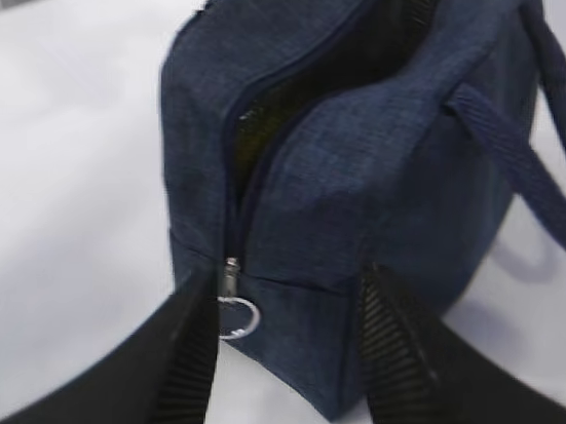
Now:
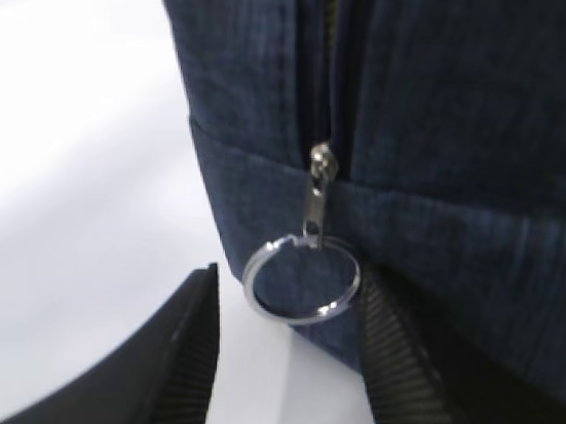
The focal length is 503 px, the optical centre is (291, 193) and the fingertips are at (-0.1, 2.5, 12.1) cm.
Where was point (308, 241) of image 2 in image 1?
[228, 299]
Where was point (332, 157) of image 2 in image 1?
[237, 263]
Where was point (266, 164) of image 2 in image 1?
[207, 260]
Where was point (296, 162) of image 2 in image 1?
[220, 262]
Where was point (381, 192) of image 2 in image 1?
[258, 279]
